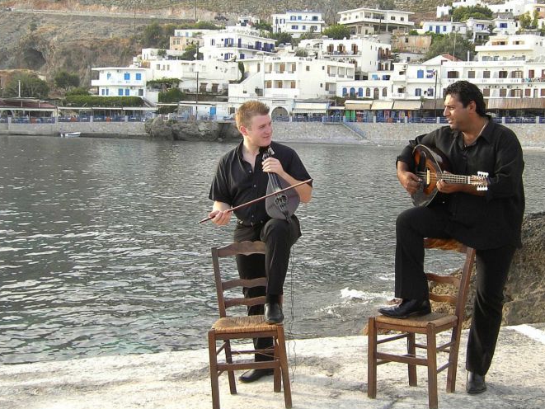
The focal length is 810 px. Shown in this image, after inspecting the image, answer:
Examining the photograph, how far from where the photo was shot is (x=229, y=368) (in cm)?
505

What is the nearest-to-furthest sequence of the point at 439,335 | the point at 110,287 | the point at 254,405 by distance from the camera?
the point at 254,405 → the point at 439,335 → the point at 110,287

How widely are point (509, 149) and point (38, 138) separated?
255ft

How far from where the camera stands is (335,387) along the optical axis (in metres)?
5.28

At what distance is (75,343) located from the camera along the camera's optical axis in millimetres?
10120

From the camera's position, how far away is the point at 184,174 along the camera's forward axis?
3824 cm

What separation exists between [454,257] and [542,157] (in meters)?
42.3

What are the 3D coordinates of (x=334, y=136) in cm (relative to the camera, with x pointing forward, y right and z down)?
(7529, 575, -633)

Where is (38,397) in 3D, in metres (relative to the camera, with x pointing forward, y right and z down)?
(5.56, -1.55, 1.27)

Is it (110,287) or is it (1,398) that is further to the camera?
(110,287)

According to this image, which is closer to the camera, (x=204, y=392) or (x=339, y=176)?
(x=204, y=392)

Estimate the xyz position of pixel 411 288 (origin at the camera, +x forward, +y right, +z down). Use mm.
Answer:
(4945, 852, 512)

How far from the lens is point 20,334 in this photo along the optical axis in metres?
10.6

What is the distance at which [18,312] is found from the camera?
38.4 ft

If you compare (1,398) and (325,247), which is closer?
(1,398)

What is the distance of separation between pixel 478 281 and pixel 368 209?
64.2ft

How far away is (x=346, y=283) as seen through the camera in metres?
13.6

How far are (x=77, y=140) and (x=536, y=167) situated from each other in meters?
44.4

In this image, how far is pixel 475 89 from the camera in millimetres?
5086

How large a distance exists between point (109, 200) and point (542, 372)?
866 inches

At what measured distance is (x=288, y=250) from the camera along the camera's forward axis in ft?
17.3

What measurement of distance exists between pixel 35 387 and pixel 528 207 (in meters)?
21.0

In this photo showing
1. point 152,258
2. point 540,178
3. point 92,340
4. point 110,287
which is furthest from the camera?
point 540,178
